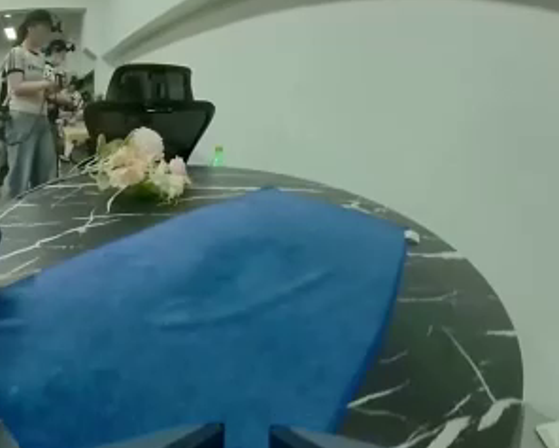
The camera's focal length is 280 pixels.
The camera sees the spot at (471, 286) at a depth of 13.3 in.
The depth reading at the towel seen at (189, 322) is 7.8 in.
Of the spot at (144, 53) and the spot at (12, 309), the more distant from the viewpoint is the spot at (144, 53).
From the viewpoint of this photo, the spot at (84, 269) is 9.4 in away.
